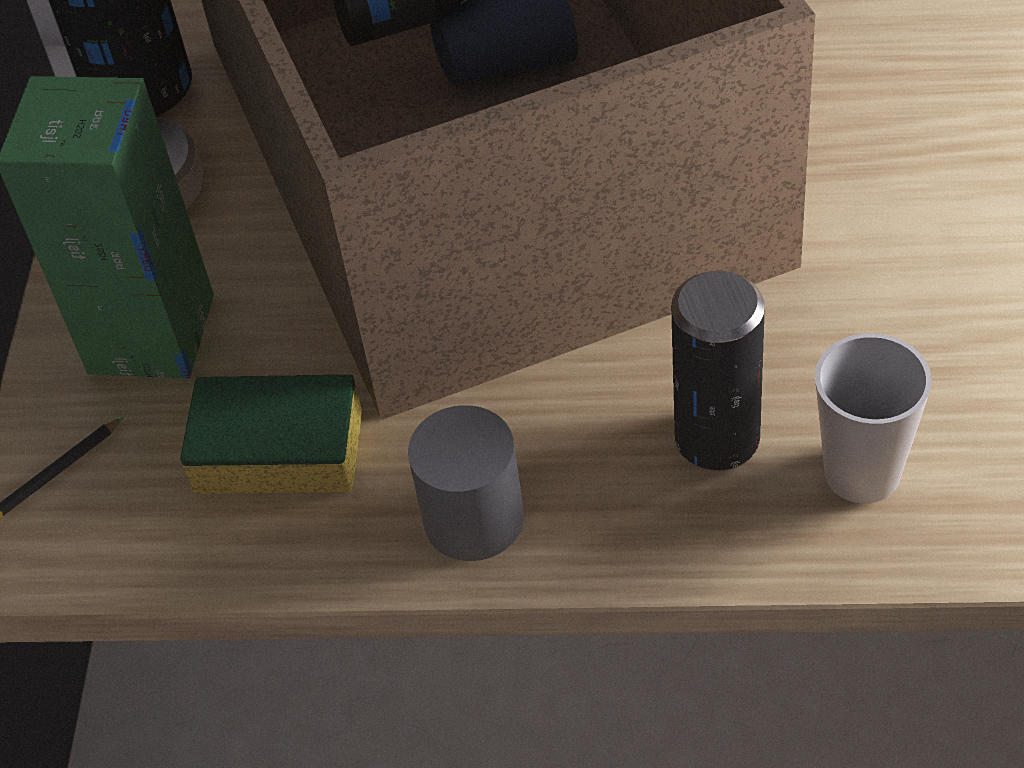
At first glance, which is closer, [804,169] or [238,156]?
[804,169]

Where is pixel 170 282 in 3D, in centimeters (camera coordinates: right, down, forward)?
(-21.7, -6.5, 117.0)

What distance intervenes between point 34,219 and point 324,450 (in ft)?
0.73

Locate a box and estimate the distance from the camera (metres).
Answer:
(108, 224), 1.102 metres

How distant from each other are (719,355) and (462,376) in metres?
0.20

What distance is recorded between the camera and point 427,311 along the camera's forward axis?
1.12 m

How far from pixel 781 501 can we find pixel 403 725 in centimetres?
104.7

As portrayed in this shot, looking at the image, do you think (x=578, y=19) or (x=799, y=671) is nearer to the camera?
(x=578, y=19)

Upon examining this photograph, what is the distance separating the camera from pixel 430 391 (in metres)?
1.18

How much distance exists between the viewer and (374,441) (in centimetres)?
117.3

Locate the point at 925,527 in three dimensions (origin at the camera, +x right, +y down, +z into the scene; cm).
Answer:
(24.7, 8.6, 109.8)

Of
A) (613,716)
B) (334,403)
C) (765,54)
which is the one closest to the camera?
(765,54)

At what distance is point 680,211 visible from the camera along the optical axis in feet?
3.75

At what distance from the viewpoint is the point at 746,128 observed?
1.11 metres

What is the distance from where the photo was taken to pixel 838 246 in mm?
1240

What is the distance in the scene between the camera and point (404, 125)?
1344mm

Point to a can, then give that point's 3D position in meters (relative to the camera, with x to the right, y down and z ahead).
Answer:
(717,369), at (0.118, -0.008, 1.052)

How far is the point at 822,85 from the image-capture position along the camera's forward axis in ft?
4.39

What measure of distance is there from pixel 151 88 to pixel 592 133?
16.91 inches
